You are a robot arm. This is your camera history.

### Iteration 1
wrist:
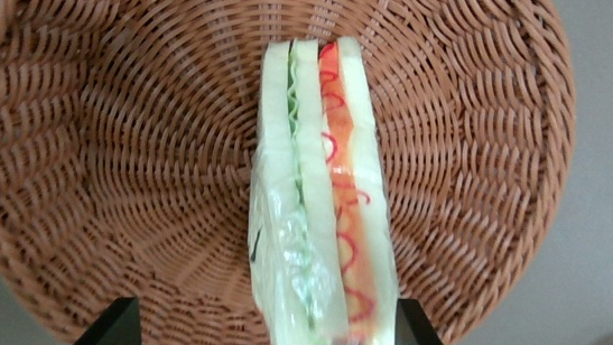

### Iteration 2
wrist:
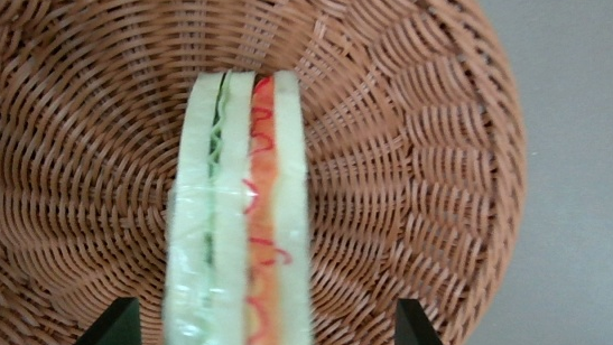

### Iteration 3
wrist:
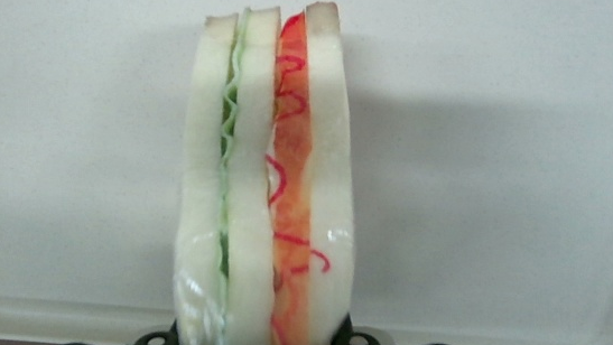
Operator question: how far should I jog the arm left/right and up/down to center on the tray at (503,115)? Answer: right by 10.7cm, then up by 6.8cm
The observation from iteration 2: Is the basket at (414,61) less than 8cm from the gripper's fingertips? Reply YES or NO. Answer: NO
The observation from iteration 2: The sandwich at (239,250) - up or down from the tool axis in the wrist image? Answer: up
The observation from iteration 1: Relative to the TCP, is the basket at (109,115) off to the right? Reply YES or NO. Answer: NO
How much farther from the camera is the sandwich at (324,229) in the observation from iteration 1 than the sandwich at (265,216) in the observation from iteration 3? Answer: 5.3cm
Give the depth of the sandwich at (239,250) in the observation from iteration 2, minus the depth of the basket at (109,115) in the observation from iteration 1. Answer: -7.6cm
